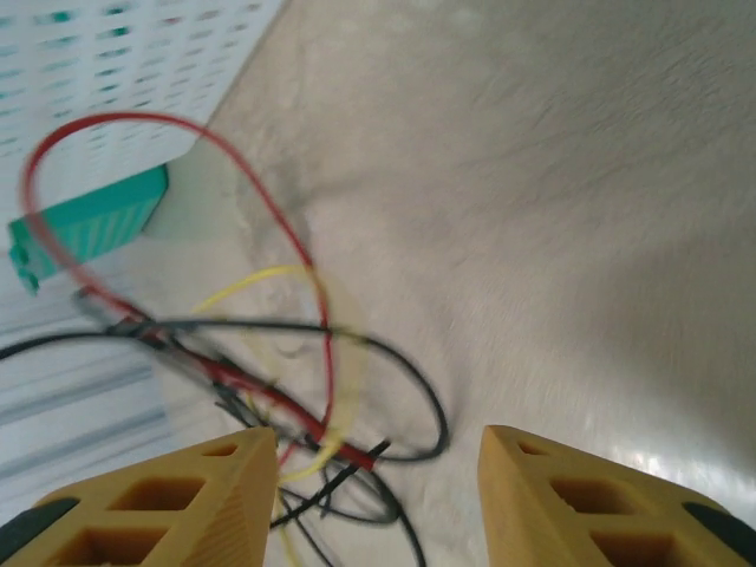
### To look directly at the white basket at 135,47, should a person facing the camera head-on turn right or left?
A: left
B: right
B: right

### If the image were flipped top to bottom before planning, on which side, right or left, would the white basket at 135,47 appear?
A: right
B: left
B: left

